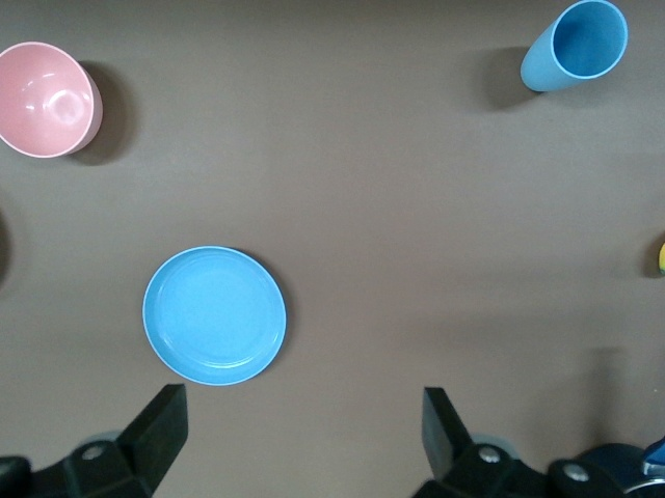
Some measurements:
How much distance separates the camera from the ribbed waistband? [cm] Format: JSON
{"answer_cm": null}
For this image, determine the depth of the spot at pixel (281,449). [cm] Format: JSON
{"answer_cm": 59.7}
